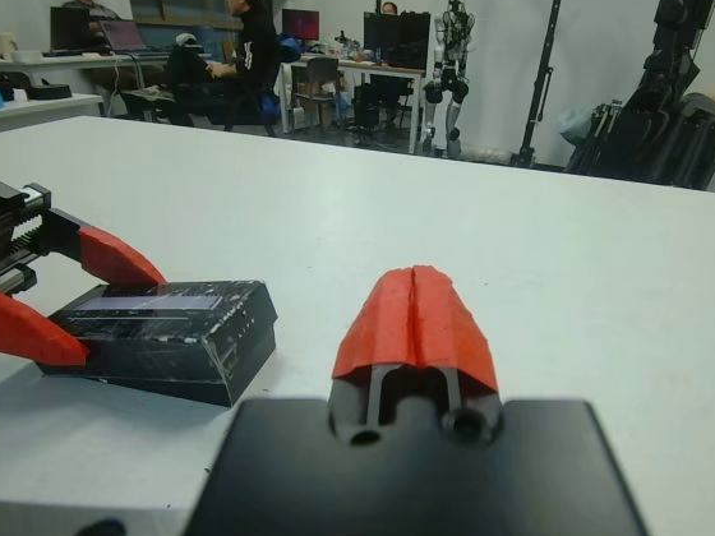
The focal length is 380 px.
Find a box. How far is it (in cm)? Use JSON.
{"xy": [190, 341], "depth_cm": 16.9}
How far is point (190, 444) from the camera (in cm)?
17.2
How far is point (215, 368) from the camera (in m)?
0.177
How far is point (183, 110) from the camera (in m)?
2.141
